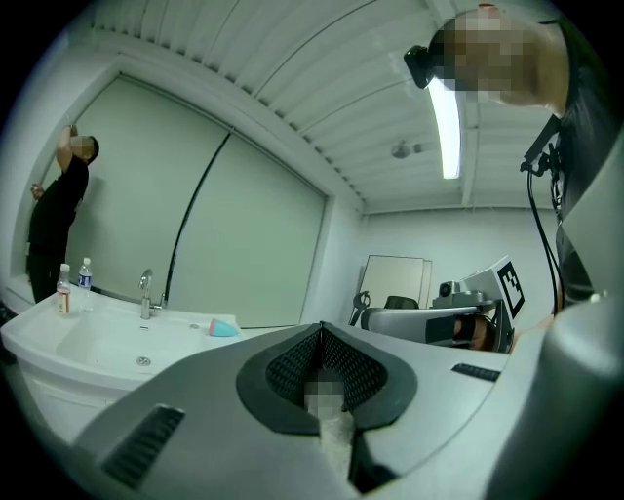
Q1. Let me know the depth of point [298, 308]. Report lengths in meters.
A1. It's about 2.264 meters away.

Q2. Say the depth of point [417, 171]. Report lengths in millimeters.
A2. Around 1769 millimeters.

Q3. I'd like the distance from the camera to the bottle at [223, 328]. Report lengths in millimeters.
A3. That's 669 millimeters.

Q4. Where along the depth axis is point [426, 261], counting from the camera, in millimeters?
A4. Looks like 1963 millimeters.

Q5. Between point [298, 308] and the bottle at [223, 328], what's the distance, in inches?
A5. 66.3 inches

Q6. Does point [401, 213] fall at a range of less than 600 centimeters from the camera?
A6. yep

